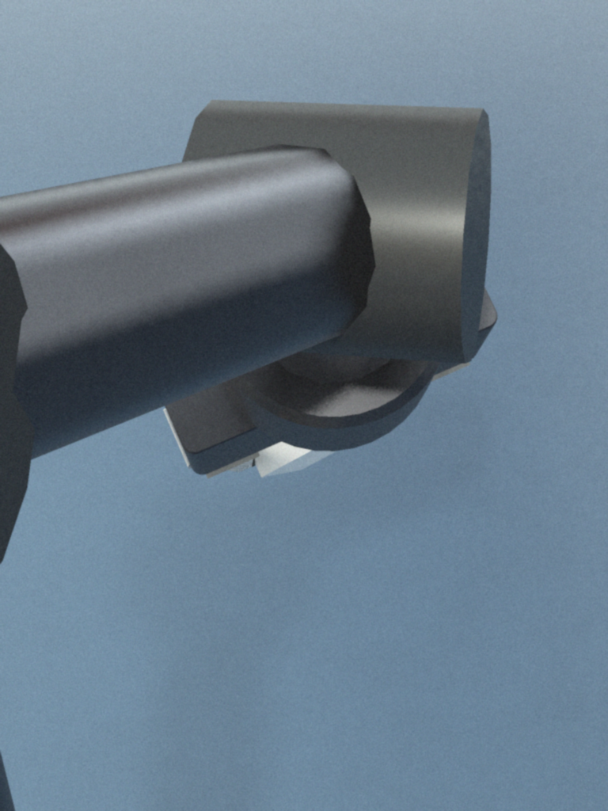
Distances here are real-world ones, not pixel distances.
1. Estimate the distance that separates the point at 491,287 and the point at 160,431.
roughly 40.4 cm
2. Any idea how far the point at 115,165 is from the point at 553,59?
roughly 72.5 cm
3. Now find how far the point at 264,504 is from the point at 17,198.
roughly 82.8 cm
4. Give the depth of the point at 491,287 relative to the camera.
roughly 138.9 cm
